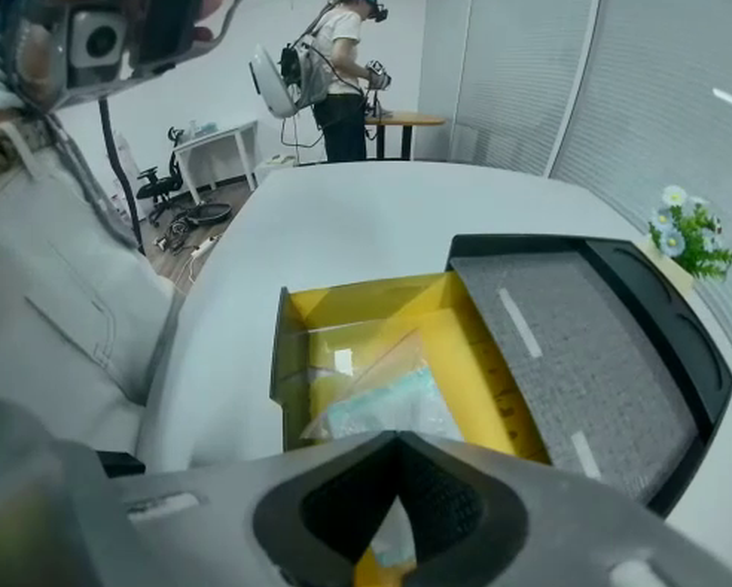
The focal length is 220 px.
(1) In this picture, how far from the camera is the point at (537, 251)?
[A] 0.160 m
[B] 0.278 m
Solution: [A]
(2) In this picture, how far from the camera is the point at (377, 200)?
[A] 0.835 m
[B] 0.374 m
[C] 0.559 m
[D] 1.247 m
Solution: [B]
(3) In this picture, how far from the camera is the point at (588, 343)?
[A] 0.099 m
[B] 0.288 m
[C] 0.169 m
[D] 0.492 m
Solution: [A]
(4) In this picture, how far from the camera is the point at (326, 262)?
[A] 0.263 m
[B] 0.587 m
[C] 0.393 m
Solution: [A]
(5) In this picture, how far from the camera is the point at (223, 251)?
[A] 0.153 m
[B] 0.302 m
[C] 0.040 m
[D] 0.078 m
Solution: [B]
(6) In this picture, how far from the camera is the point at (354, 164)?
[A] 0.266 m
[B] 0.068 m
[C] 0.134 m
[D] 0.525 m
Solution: [D]
